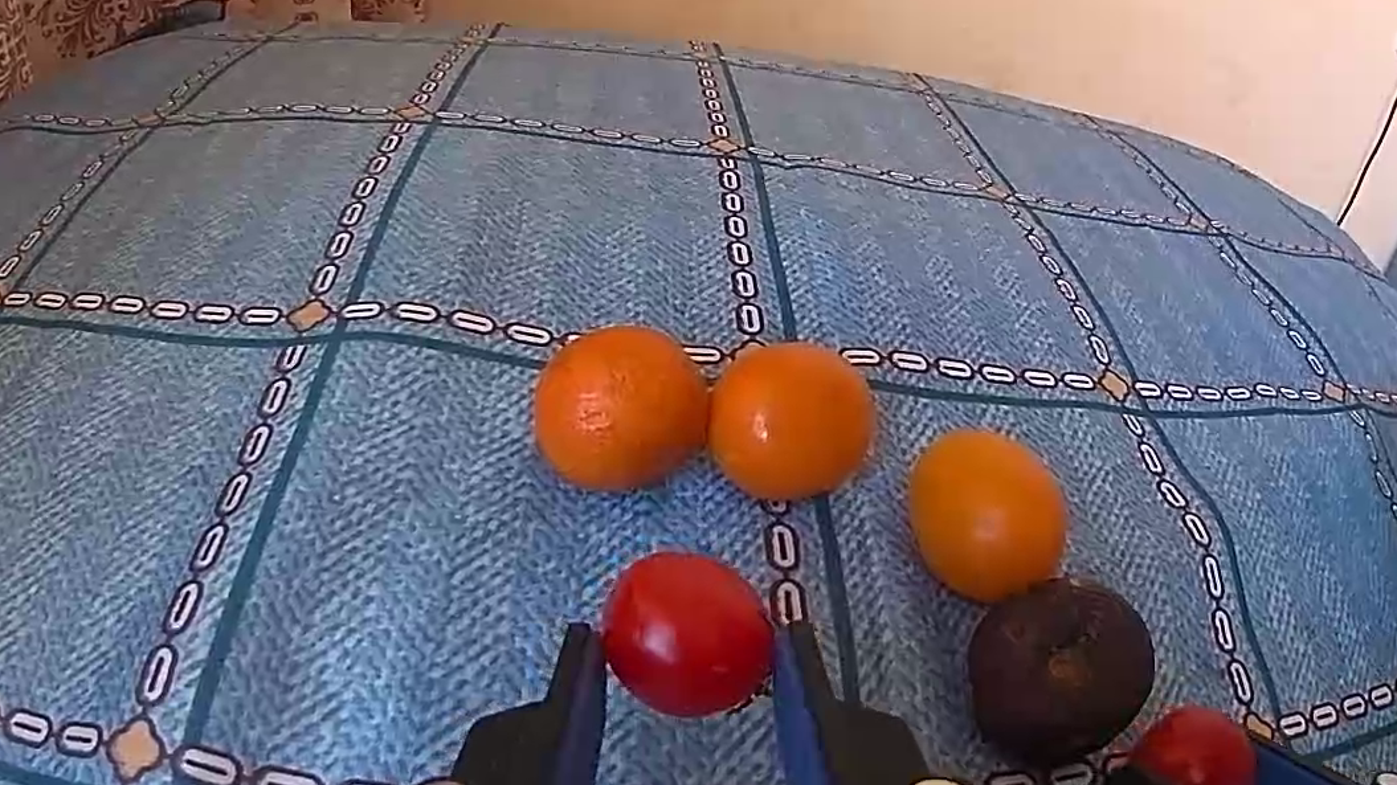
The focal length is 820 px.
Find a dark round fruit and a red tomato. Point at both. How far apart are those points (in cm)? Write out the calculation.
Dark round fruit: pixel (1062, 661), depth ≈ 14.6 cm
Red tomato: pixel (686, 630), depth ≈ 11.6 cm
Gap across the image ≈ 7.6 cm
Depth gap = 14.6 − 11.6 = 3.0 cm
Total distance = √(gap across the image² + depth gap²) = √(7.6² + 3.0²) = 8.2 cm
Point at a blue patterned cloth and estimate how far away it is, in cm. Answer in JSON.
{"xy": [142, 511], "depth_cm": 15.5}
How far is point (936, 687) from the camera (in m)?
0.162
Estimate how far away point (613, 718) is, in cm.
14.9
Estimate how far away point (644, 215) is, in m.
0.266
